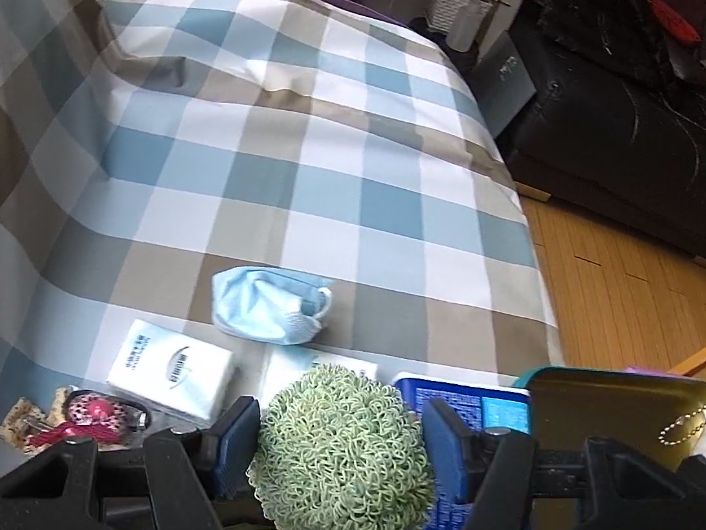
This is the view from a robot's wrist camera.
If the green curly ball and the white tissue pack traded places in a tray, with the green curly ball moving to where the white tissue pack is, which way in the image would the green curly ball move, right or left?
Left.

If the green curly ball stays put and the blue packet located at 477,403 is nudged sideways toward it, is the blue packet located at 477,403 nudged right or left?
Left.

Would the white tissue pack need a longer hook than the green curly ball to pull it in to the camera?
Yes.

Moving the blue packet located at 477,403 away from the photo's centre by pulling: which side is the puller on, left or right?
Right.

